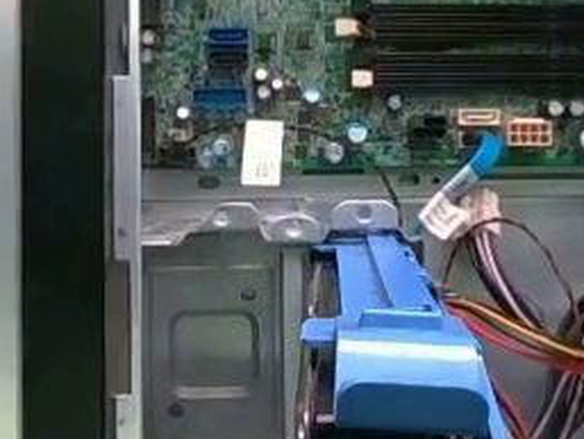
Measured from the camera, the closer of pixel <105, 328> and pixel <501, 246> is pixel <105, 328>.
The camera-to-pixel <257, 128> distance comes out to 31.3cm.
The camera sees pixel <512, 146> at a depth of 37.2cm.
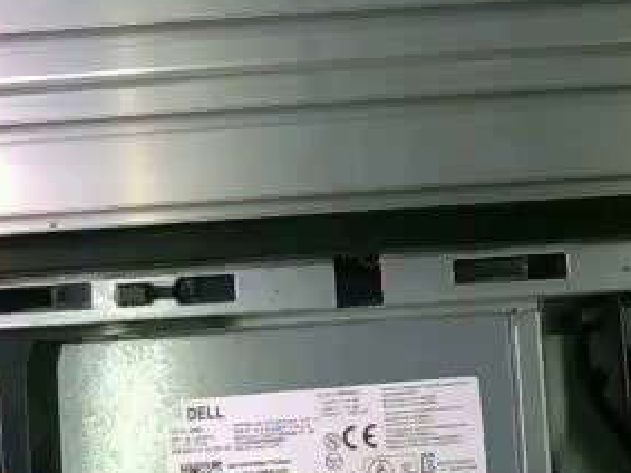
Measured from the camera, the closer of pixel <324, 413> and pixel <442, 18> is pixel <324, 413>.
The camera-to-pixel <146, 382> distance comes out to 21.5cm.
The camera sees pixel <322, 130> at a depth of 38.9cm.
